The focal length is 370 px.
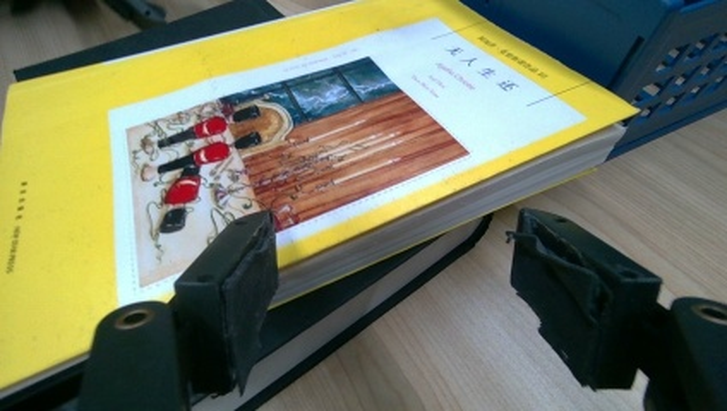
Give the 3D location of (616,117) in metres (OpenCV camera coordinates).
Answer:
(0.091, -0.032, 0.133)

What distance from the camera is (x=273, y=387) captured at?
0.470ft

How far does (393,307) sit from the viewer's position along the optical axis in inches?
6.39

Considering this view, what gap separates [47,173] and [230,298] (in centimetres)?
12.0

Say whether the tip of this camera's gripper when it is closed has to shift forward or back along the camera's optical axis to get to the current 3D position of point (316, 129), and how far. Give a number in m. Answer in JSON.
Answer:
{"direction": "forward", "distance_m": 0.033}

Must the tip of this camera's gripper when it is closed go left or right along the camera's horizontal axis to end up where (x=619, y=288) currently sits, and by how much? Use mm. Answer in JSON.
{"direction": "right", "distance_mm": 35}

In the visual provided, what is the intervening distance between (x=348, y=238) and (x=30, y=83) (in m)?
0.176

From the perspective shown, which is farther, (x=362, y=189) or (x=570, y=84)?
(x=570, y=84)

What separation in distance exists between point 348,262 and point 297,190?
29mm

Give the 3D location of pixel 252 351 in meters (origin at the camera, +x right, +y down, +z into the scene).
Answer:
(-0.022, 0.029, 0.075)

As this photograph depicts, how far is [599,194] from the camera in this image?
197mm

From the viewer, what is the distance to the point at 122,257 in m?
0.112

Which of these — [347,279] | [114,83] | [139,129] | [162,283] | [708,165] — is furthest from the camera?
[708,165]

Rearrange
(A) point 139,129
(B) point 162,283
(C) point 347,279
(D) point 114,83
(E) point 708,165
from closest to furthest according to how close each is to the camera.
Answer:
(B) point 162,283 < (C) point 347,279 < (A) point 139,129 < (D) point 114,83 < (E) point 708,165

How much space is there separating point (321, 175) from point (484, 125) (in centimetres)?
6.3

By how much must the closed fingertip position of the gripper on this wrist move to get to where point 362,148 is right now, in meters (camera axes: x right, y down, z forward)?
(-0.009, -0.027, 0.022)

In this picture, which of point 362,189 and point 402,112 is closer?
point 362,189

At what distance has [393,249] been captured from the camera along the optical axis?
0.131m

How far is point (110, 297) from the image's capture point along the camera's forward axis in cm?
10.3

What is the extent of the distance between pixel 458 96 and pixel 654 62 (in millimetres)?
80

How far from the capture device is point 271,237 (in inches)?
3.36

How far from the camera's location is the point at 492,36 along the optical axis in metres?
0.179

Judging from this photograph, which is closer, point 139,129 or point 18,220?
point 18,220

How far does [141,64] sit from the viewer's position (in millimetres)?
180

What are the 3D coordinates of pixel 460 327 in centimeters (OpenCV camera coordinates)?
(4.1, 5.2, 15.7)

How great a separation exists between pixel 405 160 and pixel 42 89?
0.559ft

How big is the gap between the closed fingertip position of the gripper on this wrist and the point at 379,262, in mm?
25
